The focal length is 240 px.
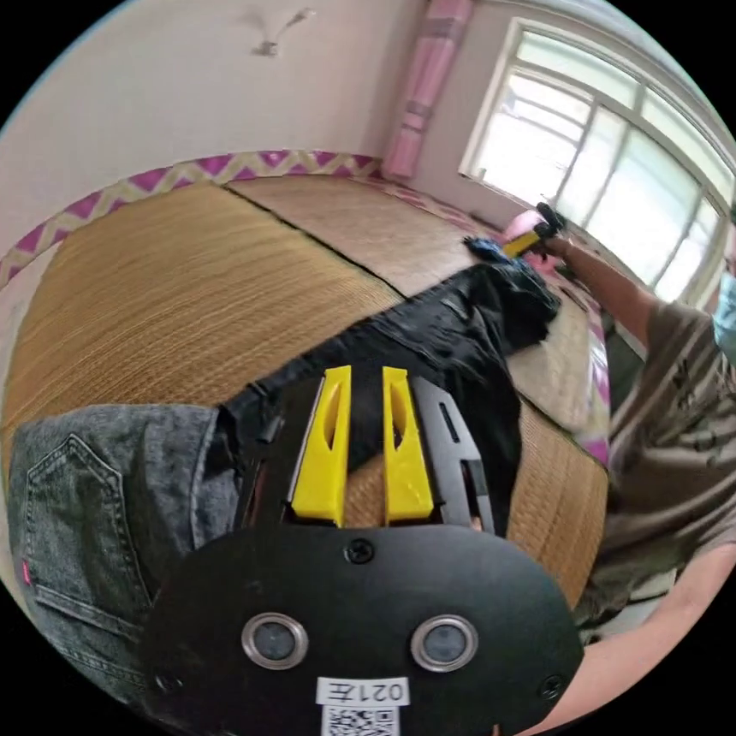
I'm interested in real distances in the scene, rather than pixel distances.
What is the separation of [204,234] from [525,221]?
1672mm

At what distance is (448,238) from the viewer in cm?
107.2

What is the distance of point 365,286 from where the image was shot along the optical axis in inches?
22.92

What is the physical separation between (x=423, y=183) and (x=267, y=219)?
187.0 cm

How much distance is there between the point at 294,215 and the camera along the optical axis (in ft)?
2.822

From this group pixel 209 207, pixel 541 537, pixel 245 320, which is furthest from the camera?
pixel 209 207

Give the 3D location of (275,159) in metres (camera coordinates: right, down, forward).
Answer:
(-0.715, -1.600, 1.344)

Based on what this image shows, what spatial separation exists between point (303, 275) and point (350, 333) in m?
0.239

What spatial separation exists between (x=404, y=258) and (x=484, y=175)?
1.862 m

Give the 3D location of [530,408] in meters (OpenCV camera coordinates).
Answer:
(0.339, 0.086, 0.432)

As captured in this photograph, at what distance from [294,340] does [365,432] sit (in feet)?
0.691

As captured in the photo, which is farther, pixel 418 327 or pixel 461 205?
pixel 461 205

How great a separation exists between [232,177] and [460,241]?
5.347 ft

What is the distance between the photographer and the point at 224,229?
2.202ft

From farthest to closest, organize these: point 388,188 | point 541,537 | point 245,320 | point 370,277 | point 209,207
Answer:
point 388,188
point 209,207
point 370,277
point 245,320
point 541,537

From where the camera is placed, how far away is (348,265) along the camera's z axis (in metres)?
0.639

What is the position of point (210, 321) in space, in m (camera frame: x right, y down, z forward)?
(-0.310, -0.091, 0.406)

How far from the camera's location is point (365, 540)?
4.9 cm

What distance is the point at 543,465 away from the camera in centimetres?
34.5

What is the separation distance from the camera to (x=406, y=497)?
2.54 inches

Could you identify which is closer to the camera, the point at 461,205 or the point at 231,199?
the point at 231,199

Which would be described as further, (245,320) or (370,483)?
(245,320)

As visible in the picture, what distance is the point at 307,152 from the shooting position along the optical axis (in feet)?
4.810
